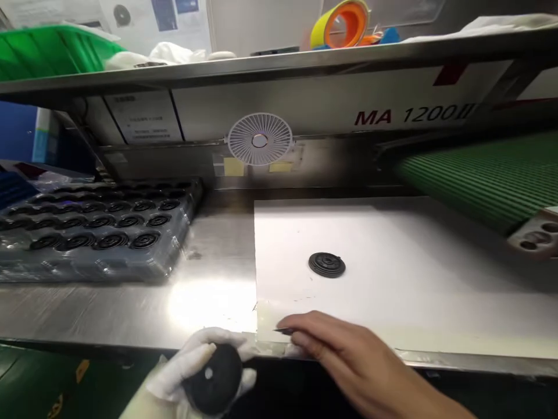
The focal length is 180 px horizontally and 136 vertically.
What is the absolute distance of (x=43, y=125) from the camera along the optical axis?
33.5cm

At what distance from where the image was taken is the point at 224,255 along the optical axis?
0.388 metres

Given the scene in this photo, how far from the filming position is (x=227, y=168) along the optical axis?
0.596 metres

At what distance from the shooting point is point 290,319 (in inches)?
8.37

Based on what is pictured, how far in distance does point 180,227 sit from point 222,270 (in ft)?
0.540

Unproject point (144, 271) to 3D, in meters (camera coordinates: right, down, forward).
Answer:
(-0.239, 0.148, 0.284)

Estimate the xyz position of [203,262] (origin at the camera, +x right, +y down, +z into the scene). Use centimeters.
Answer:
(-15.9, 15.0, 36.3)

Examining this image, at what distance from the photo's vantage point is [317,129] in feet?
1.999

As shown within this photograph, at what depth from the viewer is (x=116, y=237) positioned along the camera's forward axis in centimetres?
32.0

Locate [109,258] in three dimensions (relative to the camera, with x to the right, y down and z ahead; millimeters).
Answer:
(-294, 115, 259)

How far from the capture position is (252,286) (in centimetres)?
32.9

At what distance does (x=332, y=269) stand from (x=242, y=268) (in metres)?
0.167

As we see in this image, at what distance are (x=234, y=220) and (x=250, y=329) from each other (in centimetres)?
31.1

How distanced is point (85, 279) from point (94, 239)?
0.102 meters

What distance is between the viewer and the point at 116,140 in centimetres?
50.5

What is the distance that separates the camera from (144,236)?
332 mm

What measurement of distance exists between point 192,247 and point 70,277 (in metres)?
0.242
